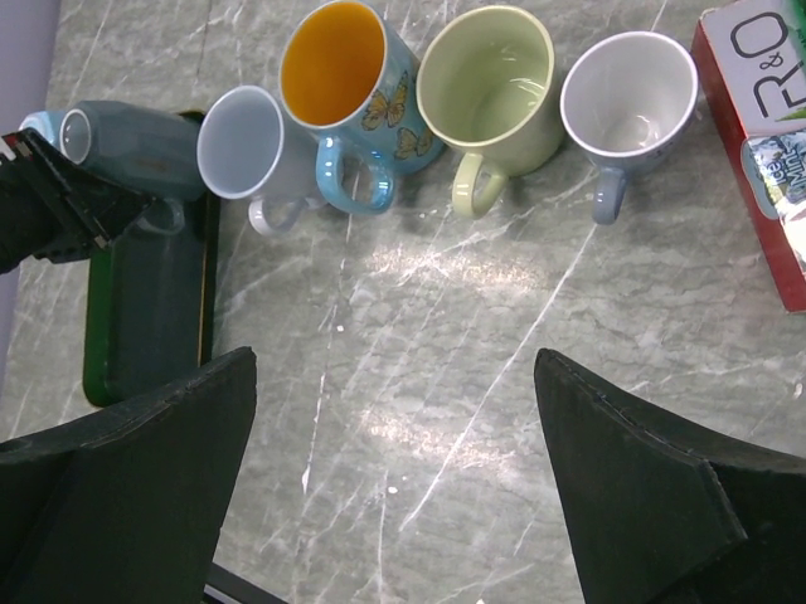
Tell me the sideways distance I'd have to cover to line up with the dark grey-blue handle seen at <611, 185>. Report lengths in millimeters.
118 mm right, approximately.
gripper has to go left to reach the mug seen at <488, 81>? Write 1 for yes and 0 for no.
0
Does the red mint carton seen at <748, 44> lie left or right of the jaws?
Right, judging by the image.
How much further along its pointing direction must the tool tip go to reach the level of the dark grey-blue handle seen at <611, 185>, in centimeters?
Something like 15.1 cm.
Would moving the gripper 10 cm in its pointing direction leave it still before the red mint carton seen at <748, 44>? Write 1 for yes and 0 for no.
1
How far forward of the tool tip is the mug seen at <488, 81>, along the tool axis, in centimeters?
Close to 27.1 cm.
